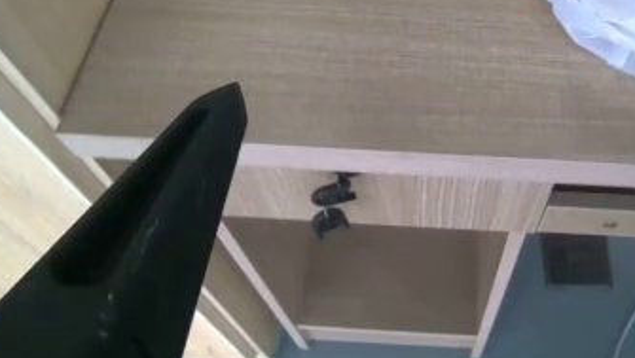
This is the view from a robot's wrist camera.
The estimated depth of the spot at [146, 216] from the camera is 3.9 inches.
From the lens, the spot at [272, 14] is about 17.5 inches away.
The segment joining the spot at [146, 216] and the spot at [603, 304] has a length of 41.6 inches.
